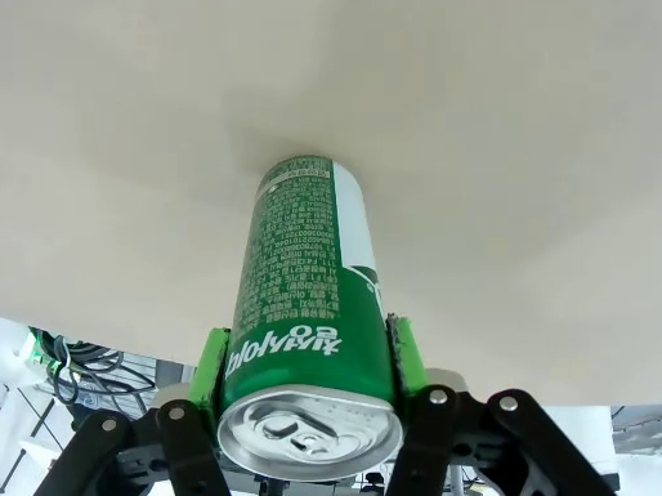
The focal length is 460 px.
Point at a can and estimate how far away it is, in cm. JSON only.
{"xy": [309, 415], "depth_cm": 10.6}
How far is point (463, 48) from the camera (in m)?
0.18
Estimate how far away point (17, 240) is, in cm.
27.3
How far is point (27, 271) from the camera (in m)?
0.29
